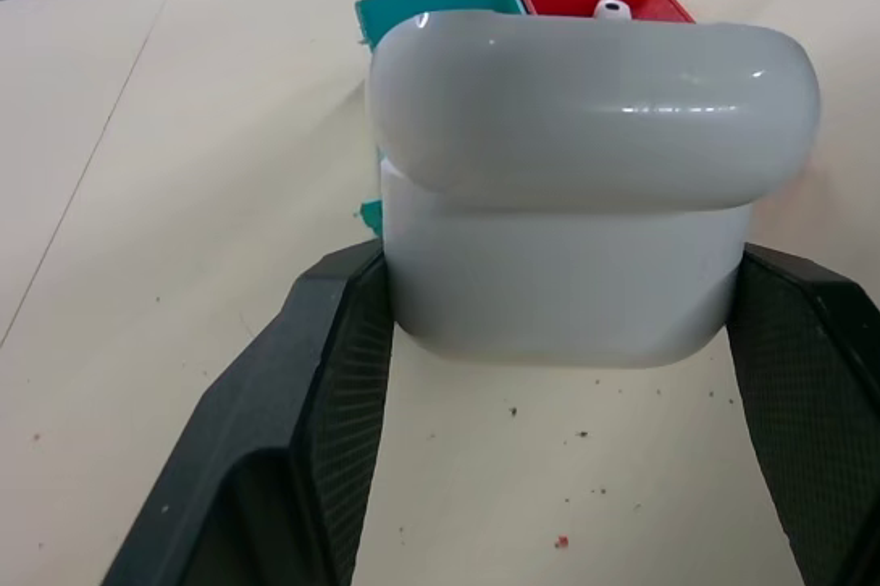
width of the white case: 5.0 cm.
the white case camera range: 8.1 cm.
